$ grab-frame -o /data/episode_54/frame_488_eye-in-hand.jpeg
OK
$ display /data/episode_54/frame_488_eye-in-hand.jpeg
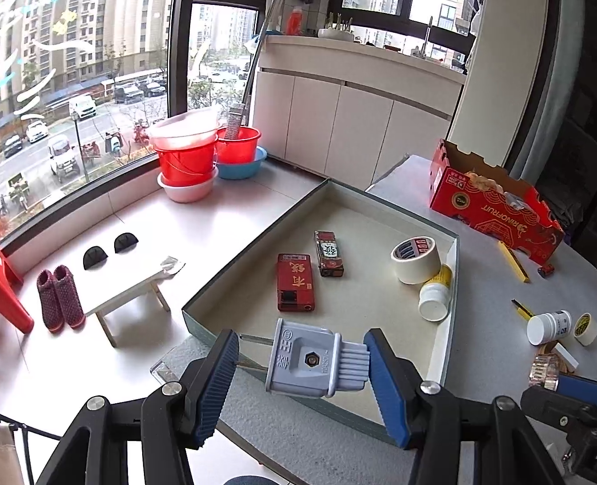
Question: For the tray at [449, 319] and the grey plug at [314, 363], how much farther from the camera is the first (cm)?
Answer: 12.4 cm

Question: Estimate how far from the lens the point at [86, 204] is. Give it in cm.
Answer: 104.1 cm

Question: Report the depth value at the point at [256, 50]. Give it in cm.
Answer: 129.5 cm

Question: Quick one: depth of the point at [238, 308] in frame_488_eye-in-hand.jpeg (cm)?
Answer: 23.8 cm

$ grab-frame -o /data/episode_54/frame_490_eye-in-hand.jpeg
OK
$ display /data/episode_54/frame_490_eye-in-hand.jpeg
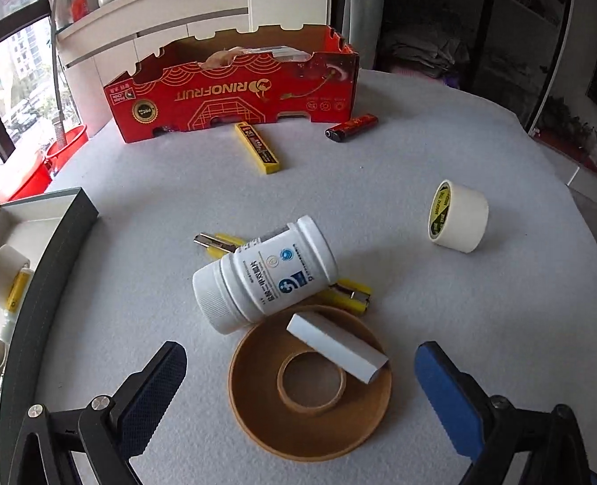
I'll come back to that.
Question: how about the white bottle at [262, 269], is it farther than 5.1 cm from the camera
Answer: Yep

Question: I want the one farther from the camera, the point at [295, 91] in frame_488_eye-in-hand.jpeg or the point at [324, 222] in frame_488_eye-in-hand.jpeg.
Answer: The point at [295, 91] in frame_488_eye-in-hand.jpeg

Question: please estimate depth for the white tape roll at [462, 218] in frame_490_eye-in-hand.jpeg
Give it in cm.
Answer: 15.6 cm

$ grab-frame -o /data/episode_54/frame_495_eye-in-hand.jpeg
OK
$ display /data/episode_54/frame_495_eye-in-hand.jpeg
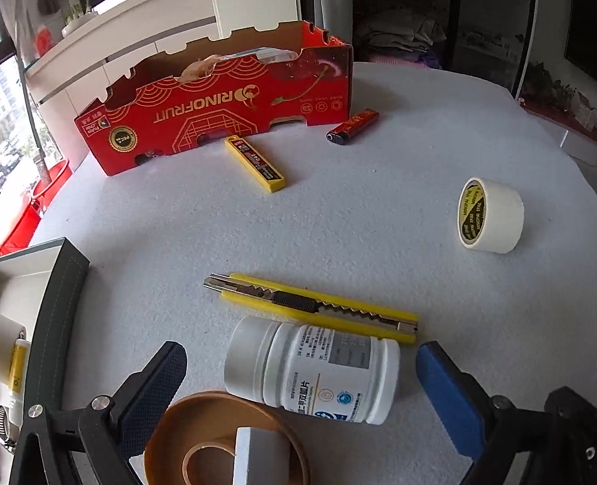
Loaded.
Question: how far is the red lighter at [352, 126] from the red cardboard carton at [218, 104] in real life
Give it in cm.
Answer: 13.2 cm

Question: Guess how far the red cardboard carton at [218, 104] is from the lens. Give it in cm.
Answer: 23.3 cm

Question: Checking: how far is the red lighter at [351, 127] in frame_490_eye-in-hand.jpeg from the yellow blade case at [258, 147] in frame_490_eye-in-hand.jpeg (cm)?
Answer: 10.3 cm

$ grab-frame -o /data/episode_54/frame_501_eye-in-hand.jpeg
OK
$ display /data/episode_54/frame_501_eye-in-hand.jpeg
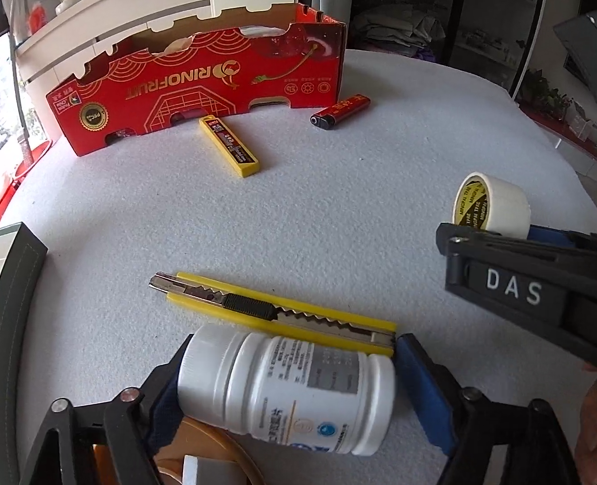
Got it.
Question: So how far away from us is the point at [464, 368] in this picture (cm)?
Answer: 10.7 cm

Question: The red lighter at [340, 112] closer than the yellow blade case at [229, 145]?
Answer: Nope

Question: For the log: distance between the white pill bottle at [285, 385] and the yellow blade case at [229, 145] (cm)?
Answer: 17.1 cm

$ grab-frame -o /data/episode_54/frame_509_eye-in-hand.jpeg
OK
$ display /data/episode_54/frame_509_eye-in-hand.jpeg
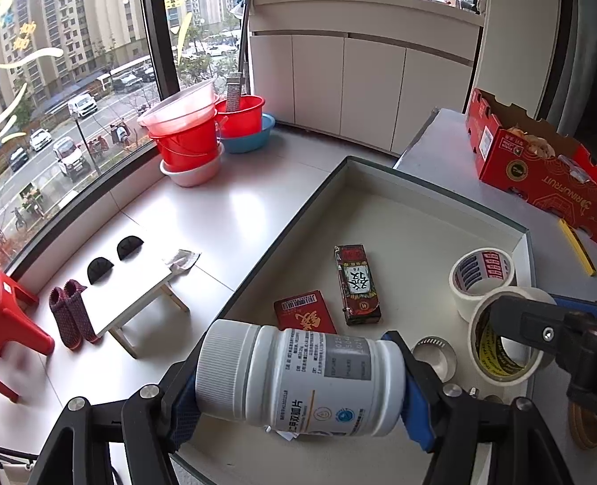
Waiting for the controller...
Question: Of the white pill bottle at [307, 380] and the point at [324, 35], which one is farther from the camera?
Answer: The point at [324, 35]

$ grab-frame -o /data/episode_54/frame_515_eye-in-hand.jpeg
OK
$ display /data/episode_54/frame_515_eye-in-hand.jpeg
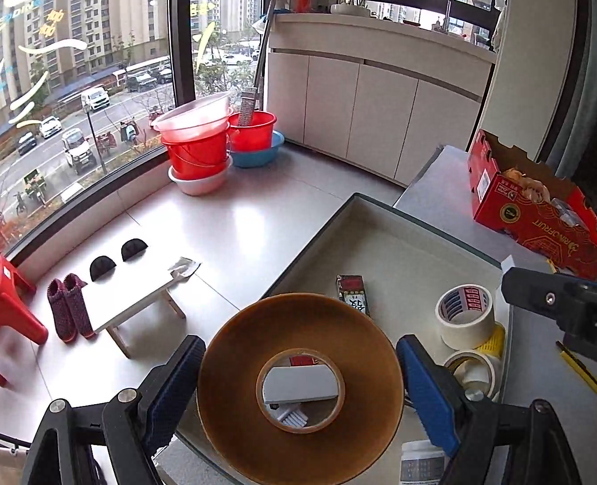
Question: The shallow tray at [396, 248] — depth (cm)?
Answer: 29.1 cm

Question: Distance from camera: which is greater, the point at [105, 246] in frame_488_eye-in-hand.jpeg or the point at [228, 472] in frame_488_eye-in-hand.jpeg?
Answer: The point at [105, 246] in frame_488_eye-in-hand.jpeg

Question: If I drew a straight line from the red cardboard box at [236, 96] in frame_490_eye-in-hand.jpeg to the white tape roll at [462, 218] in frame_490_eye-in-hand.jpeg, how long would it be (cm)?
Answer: 25.0 cm

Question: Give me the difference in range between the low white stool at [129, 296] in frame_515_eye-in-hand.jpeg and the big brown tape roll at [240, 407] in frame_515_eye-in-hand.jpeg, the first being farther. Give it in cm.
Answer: 53.5 cm

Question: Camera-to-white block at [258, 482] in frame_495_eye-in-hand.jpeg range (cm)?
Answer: 7.7 cm

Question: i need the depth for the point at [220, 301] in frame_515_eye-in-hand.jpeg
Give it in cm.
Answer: 85.8 cm

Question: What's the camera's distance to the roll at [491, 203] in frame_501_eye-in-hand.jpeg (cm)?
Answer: 11.2 cm

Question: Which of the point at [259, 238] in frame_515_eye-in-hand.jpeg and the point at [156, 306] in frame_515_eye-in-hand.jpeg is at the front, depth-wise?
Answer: The point at [156, 306] in frame_515_eye-in-hand.jpeg

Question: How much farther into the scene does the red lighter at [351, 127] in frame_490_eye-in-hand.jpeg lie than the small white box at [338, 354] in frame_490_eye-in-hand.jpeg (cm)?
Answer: 15.9 cm

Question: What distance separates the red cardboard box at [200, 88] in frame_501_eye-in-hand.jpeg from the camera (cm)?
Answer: 20.6 cm

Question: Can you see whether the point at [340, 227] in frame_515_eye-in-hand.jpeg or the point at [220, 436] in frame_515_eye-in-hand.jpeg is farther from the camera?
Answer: The point at [340, 227] in frame_515_eye-in-hand.jpeg

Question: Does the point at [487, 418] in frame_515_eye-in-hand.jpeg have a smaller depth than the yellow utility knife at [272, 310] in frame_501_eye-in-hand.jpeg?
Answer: Yep

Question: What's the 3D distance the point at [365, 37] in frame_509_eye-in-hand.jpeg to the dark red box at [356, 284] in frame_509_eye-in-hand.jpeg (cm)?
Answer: 122.5 cm

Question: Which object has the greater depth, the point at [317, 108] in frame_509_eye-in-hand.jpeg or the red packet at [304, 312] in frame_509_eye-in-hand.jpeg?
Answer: The point at [317, 108] in frame_509_eye-in-hand.jpeg

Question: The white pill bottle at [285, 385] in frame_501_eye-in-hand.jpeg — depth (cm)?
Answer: 7.6 cm

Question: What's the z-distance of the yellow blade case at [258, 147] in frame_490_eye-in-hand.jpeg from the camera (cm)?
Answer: 24.9 cm

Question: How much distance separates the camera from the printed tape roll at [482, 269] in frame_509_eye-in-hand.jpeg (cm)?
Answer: 18.1 cm

